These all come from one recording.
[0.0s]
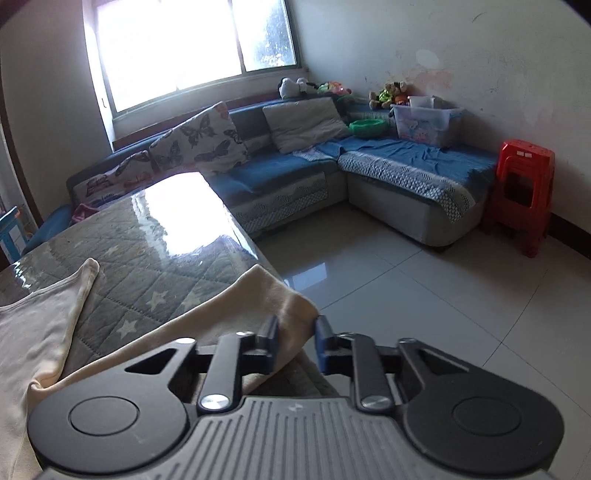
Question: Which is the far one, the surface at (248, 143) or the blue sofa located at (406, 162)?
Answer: The surface at (248, 143).

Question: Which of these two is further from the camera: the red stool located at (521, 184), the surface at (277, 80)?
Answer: The surface at (277, 80).

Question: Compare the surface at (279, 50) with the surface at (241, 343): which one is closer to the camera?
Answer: The surface at (241, 343).

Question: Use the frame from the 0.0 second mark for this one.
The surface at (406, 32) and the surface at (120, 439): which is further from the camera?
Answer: The surface at (406, 32).

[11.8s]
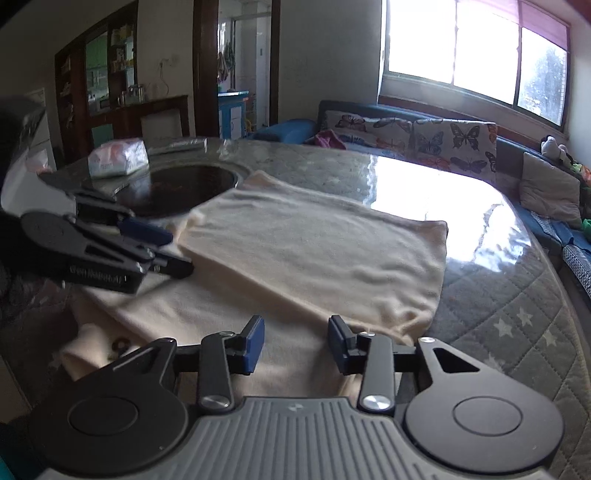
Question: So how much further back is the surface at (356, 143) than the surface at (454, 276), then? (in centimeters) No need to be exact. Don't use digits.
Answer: One hundred forty centimetres.

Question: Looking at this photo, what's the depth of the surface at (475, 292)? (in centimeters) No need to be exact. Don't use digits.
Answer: Twenty-two centimetres.

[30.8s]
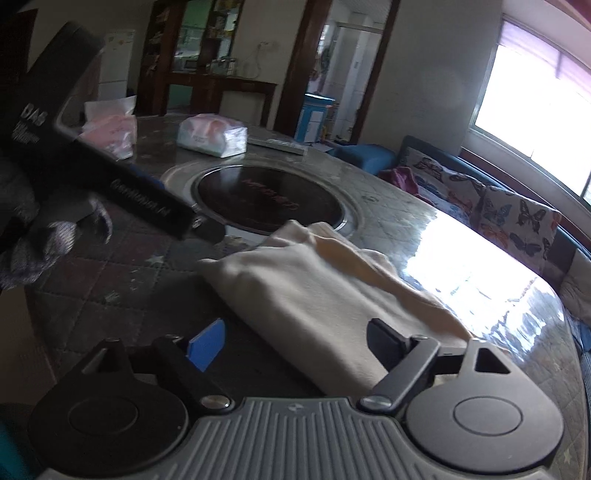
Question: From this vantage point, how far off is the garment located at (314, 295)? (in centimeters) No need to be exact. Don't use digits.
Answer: Twenty-two centimetres.

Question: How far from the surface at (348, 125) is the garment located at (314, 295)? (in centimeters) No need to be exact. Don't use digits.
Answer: Four hundred fifty-two centimetres.

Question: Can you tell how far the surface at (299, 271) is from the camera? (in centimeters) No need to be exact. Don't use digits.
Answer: Twenty-four centimetres.

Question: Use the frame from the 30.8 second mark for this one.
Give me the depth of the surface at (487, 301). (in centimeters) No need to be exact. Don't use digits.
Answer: Thirty-two centimetres.

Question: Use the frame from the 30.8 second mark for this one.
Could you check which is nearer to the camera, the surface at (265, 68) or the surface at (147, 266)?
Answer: The surface at (147, 266).

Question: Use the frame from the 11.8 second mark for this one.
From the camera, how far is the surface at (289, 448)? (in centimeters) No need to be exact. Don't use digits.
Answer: Four centimetres.

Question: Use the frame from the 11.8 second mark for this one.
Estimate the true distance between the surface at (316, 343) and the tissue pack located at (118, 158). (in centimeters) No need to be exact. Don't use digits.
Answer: Fifty-three centimetres.

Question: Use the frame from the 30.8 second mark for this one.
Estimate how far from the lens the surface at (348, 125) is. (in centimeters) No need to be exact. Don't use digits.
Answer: Four hundred ten centimetres.

